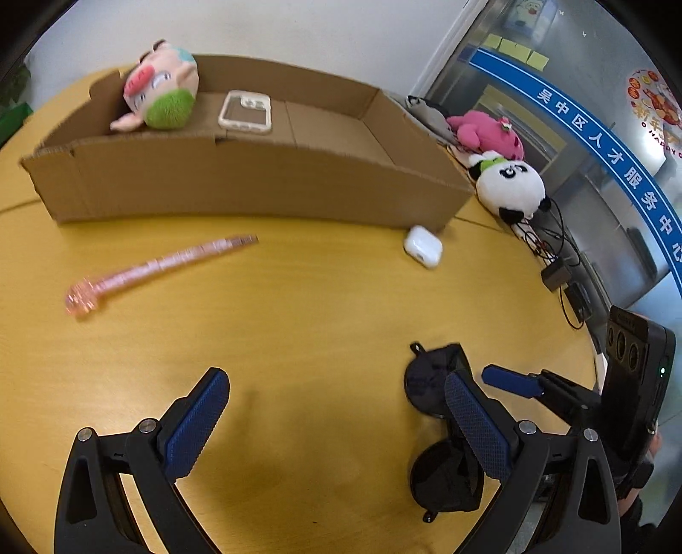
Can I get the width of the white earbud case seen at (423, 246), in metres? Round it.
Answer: ~0.05m
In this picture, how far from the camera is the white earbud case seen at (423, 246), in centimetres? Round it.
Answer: ~28cm
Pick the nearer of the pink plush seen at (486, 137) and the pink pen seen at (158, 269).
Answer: the pink pen
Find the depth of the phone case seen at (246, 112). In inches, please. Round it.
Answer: ~13in
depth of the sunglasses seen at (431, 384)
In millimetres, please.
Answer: ~188mm
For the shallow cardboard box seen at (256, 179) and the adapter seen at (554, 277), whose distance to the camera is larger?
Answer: the adapter
